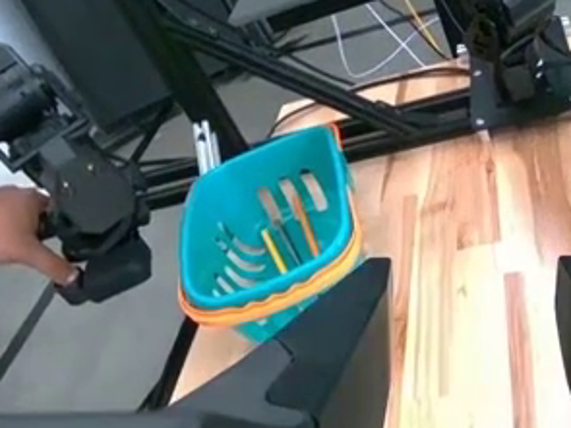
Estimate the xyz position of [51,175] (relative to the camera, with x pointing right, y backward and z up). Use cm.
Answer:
(-16.6, -50.4, 3.0)

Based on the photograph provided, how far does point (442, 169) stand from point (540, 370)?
0.29 m

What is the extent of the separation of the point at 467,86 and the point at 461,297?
0.34 meters

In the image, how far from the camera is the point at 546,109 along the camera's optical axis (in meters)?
0.65

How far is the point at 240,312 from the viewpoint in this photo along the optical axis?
21.04 inches

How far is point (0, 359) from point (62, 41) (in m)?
1.55

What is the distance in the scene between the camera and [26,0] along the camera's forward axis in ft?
10.32

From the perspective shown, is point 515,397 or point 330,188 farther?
point 330,188

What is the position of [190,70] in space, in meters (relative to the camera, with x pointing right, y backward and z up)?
(-0.102, -0.735, 0.162)

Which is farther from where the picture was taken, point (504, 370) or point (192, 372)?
point (192, 372)

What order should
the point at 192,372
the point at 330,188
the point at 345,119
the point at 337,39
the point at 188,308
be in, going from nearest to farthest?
1. the point at 188,308
2. the point at 192,372
3. the point at 330,188
4. the point at 345,119
5. the point at 337,39

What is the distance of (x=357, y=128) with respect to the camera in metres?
0.79

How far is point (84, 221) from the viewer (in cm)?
50.0

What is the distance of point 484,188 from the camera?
0.63m

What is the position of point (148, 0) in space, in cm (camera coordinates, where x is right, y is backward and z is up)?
(-13.9, -68.3, 22.2)

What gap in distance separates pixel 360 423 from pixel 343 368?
14 millimetres

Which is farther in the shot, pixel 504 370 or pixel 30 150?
pixel 30 150

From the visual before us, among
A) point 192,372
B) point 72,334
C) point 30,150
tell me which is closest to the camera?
point 30,150

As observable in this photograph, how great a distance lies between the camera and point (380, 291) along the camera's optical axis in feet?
0.29

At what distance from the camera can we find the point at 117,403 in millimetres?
2007

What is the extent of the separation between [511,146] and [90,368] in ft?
6.01

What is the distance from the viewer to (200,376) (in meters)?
0.62

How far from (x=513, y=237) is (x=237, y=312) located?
0.26 m
